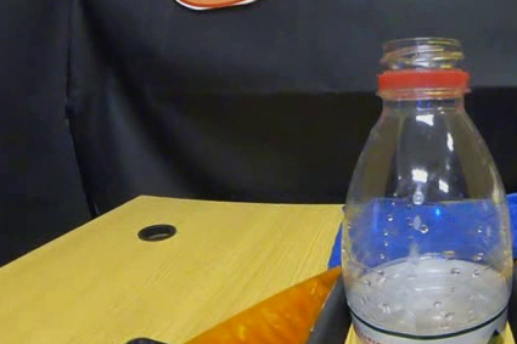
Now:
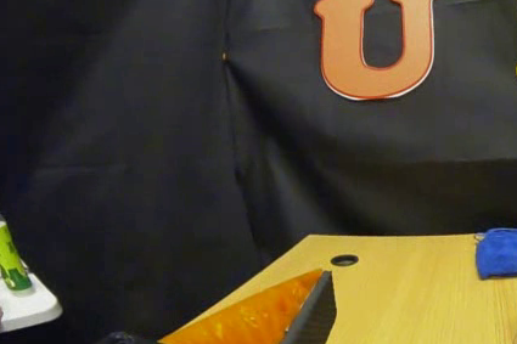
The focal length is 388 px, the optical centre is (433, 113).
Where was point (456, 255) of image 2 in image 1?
[312, 233]
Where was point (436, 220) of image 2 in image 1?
[298, 181]
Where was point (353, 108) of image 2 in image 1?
[193, 20]
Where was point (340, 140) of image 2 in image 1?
[176, 69]
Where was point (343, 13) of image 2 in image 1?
out of view
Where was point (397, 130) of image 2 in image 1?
[245, 48]
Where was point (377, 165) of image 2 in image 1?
[218, 103]
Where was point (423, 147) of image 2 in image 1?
[276, 75]
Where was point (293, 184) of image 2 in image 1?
[132, 127]
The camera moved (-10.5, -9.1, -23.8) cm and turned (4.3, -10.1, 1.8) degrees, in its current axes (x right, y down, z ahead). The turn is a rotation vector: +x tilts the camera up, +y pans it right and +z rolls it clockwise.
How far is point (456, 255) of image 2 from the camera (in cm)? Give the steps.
In image 1: (312, 233)
Lens distortion: too large to triangulate
Estimated depth: about 64.9 cm
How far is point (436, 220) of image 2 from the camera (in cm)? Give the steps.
In image 1: (298, 181)
Lens distortion: too large to triangulate
Estimated depth: about 78.5 cm
